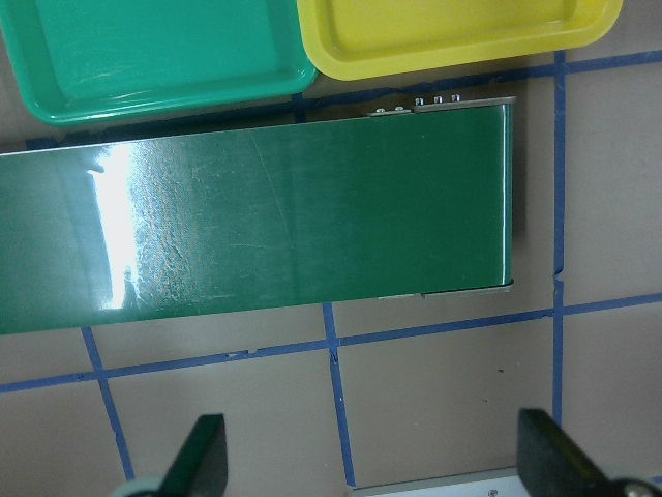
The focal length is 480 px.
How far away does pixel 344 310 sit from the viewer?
1.610 ft

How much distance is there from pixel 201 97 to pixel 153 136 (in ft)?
0.219

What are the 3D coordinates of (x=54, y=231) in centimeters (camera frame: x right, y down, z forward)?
(-22.6, -1.4, 38.9)

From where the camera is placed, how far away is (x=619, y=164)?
1.496ft

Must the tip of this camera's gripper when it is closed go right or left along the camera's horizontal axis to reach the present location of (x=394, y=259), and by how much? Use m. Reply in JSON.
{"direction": "right", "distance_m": 0.040}

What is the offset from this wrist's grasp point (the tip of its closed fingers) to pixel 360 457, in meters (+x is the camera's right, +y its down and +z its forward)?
(0.019, 0.179, 0.385)

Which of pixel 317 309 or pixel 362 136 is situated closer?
pixel 362 136

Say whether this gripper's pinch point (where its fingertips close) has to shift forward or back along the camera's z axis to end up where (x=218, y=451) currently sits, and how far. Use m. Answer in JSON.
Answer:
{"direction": "back", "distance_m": 0.023}

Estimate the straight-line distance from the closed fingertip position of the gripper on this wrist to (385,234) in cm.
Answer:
24.8

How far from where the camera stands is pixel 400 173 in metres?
0.382

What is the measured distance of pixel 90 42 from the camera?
0.411 metres

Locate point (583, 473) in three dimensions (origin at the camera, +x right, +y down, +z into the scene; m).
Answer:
(0.058, 0.052, 0.110)

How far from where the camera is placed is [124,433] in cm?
52.8

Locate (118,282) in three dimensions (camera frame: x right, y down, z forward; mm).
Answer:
(-179, 28, 402)

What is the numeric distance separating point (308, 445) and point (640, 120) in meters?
0.471

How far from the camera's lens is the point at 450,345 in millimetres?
506

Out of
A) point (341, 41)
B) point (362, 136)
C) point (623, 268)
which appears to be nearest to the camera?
point (362, 136)

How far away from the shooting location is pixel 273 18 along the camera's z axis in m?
0.409

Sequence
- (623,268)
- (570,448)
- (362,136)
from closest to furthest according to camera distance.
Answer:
(570,448), (362,136), (623,268)

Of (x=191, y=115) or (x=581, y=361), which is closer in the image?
(x=191, y=115)

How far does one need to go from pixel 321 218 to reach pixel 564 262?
26.2 cm

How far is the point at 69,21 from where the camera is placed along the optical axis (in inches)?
15.95

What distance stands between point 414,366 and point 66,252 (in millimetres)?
349

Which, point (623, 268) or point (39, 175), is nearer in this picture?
point (39, 175)

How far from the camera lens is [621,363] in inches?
20.49

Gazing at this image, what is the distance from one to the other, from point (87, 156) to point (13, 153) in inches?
2.22

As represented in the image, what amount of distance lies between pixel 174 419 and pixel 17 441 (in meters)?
0.178
